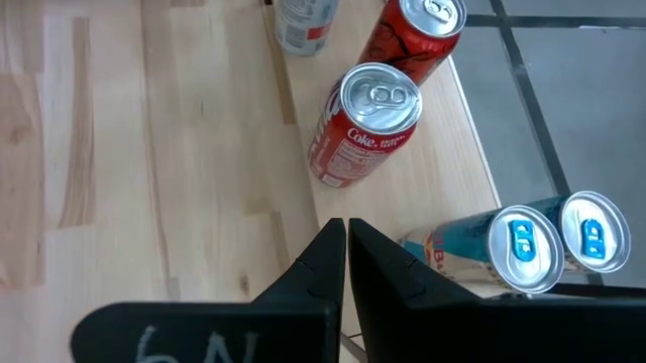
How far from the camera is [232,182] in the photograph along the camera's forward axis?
0.349 m

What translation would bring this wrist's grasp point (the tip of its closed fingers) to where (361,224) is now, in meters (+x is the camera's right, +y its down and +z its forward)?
(0.002, -0.005, -0.010)

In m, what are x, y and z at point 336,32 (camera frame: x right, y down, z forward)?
(0.018, -0.166, 0.372)

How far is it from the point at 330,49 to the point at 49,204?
322 millimetres

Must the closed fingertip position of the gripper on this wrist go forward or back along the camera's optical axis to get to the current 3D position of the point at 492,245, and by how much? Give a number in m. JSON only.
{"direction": "forward", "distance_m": 0.083}

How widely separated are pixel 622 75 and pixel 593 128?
1.436 ft

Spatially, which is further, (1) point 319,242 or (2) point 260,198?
(2) point 260,198

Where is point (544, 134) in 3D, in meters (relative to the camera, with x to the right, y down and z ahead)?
(1.052, -0.205, 1.527)

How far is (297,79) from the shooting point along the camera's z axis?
348 mm

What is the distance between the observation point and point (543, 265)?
19.4 centimetres

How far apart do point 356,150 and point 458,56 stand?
1.573 metres

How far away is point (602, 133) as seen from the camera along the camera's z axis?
5.248 ft

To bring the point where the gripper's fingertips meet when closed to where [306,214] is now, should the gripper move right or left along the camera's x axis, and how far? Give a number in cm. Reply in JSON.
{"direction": "left", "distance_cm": 2.6}

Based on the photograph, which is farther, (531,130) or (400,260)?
(531,130)

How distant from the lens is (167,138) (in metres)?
0.348

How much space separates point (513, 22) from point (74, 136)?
2.001 metres

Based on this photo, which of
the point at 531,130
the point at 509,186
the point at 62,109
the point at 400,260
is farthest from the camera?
the point at 531,130

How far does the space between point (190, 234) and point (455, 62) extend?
61.35 inches

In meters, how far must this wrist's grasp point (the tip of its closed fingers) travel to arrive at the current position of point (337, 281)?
0.043

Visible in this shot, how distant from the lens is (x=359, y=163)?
0.244 metres

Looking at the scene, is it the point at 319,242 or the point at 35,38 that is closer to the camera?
the point at 319,242

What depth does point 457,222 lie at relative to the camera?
0.236 m

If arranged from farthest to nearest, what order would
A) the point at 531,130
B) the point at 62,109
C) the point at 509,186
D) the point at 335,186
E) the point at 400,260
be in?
the point at 531,130, the point at 509,186, the point at 62,109, the point at 335,186, the point at 400,260

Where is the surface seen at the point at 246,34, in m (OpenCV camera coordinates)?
(-0.091, -0.176, 0.400)

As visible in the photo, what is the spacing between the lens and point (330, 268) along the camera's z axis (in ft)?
0.231

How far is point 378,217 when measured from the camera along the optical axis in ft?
1.061

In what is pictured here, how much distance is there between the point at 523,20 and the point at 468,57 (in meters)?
0.461
